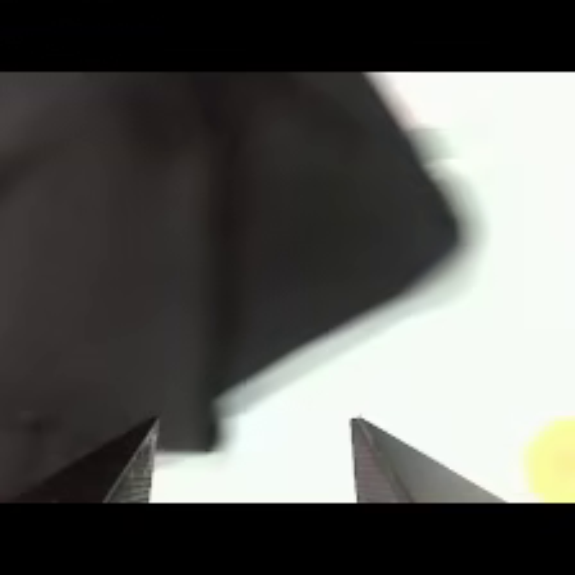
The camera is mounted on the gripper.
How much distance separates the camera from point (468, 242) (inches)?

8.3

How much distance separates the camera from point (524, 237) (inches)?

8.0

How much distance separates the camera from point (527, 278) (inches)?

8.0

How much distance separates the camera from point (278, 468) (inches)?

11.1

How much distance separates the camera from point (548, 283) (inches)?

7.9

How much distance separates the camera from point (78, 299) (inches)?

12.1

